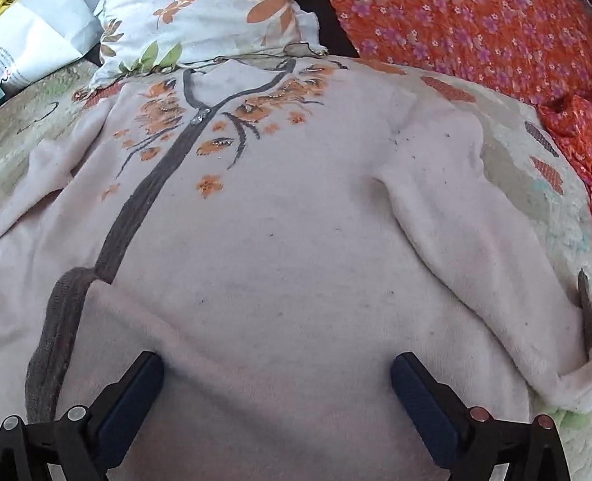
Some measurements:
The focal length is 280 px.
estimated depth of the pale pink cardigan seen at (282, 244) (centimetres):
13.5
